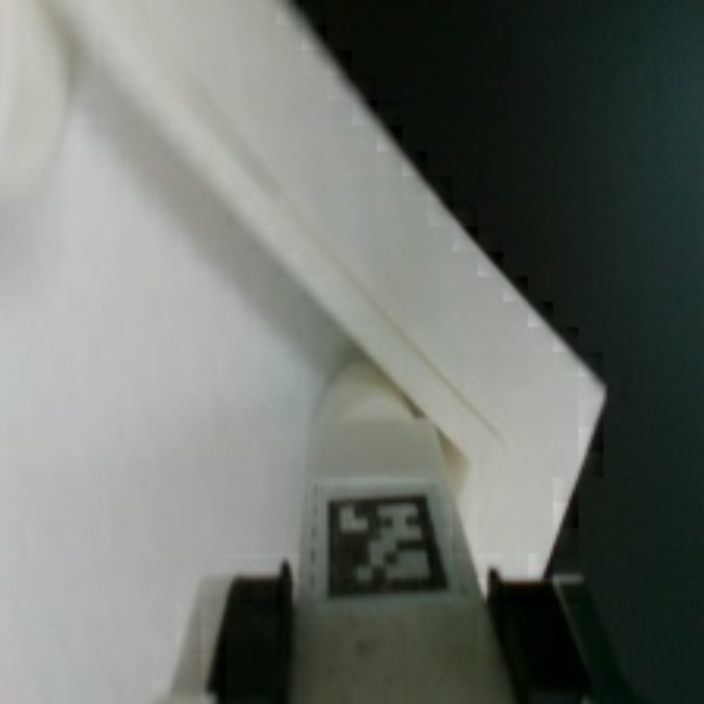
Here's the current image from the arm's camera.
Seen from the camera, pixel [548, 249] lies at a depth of 153 millimetres.
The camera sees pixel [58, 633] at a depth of 151 millimetres.
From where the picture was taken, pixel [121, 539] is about 150 millimetres away.
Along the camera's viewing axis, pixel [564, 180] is 151 millimetres out.
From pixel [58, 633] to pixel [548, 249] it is 163 millimetres.
